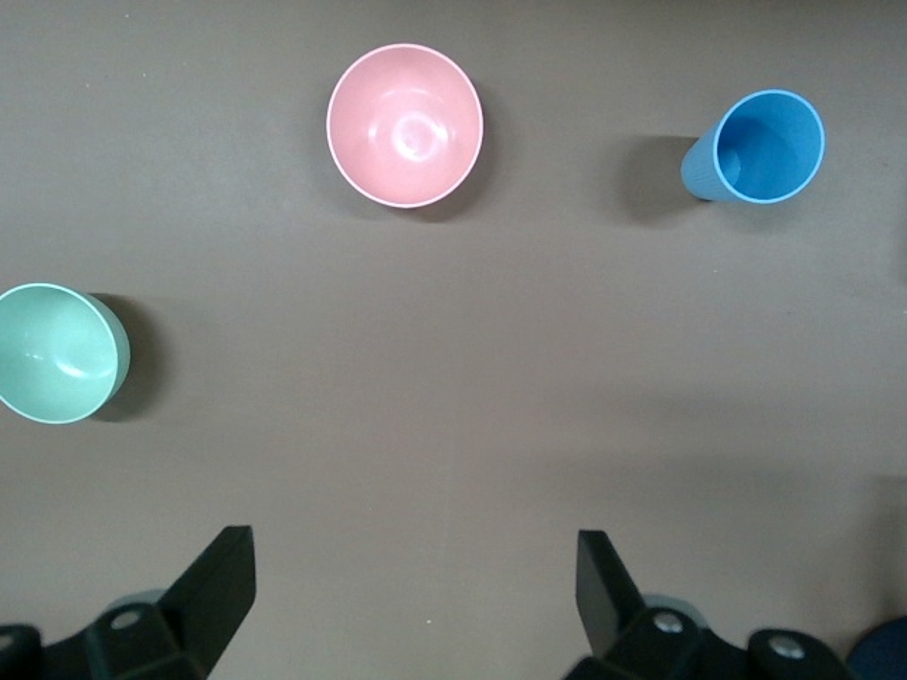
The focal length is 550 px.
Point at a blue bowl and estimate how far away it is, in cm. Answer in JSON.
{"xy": [64, 343], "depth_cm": 54.8}
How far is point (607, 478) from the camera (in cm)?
55.5
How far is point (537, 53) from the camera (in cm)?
50.4
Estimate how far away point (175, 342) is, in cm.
55.6
